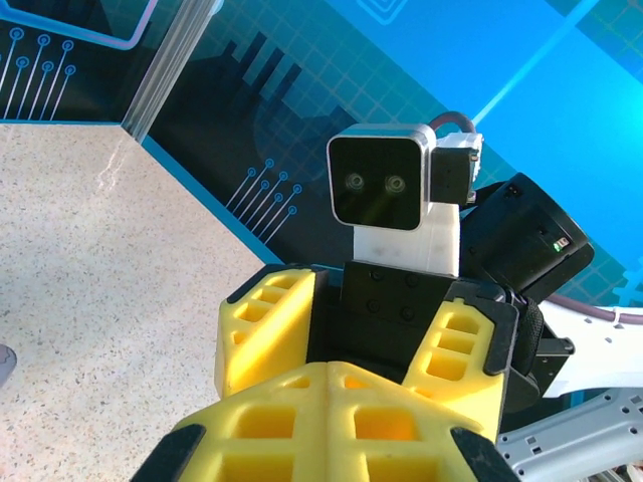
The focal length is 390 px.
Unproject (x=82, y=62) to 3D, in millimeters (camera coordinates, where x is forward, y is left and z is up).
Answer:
(618, 381, 284)

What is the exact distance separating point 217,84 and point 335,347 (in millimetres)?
683

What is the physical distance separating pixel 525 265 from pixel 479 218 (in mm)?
38

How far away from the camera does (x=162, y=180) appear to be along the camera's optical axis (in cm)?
71.4

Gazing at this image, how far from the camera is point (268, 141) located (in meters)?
0.74

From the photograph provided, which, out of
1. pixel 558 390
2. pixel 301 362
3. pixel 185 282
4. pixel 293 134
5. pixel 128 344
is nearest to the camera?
pixel 301 362

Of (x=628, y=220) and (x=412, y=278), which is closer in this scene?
(x=412, y=278)

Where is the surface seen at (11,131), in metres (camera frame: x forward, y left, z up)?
(0.555, 0.445, 0.157)

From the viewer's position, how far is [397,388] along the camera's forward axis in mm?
77

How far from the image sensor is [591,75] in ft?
1.83

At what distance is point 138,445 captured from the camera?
36.5 cm

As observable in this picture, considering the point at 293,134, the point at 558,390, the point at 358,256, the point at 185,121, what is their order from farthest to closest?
1. the point at 185,121
2. the point at 293,134
3. the point at 558,390
4. the point at 358,256

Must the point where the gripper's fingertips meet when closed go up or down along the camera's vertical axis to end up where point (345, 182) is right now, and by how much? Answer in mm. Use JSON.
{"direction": "up", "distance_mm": 60}

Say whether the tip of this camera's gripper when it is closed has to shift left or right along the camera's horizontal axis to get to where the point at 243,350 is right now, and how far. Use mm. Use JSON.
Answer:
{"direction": "left", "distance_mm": 26}

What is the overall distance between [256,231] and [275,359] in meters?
0.67

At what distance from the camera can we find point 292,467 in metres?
0.06

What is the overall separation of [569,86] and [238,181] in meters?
0.58

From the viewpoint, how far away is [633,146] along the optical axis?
0.56m

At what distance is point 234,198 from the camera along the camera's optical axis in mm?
793

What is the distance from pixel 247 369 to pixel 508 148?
24.27 inches

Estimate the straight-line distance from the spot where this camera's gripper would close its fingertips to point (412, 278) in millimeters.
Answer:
88

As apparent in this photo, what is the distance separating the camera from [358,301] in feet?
0.60

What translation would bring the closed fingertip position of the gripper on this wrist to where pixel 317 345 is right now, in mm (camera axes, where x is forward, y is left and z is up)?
(89, 3, -15)

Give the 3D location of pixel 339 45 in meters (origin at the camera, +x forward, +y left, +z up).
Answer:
(0.657, -0.030, 0.329)

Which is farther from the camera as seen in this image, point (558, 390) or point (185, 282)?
point (185, 282)

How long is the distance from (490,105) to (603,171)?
7.66 inches

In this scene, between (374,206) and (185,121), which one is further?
(185,121)
